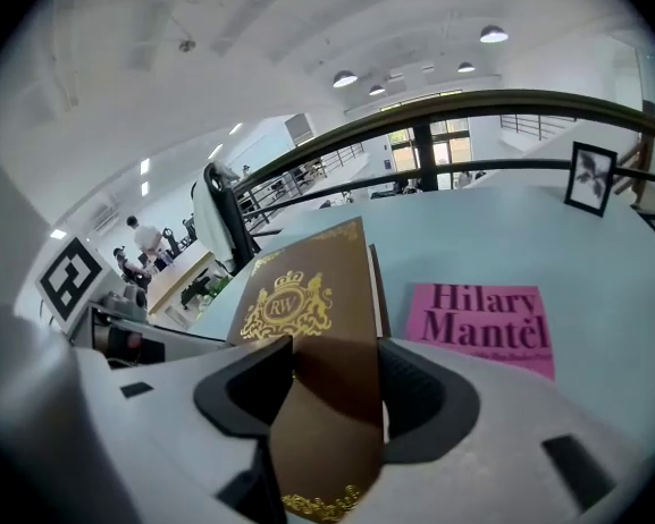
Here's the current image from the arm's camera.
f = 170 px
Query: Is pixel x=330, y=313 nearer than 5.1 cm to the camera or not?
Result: No.
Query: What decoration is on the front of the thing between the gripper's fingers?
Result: It has a gold crest with a crown, two lion-like figures and the letters RW.
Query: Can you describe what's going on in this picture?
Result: A robotic gripper is positioned around an upright book on a pale blue table, with another book lying flat nearby and a small framed picture towards the back. Behind a curved railing is a bright, white-walled indoor space with ceiling lights. A few people are around a workbench in the background on the left.
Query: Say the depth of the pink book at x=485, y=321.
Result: 13.7 cm.
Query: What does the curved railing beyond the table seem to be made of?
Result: Probably metal
